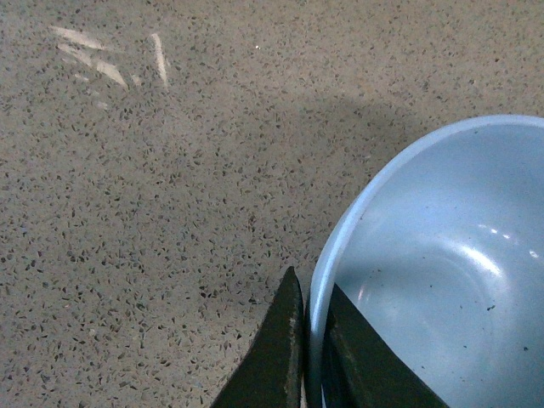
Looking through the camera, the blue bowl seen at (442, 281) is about 13.3 cm away.
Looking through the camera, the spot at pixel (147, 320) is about 15.0 cm away.
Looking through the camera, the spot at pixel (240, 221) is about 16.7 cm away.
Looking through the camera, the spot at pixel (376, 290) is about 13.0 cm away.
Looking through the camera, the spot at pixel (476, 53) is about 21.2 cm away.
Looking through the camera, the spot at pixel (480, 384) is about 12.7 cm away.
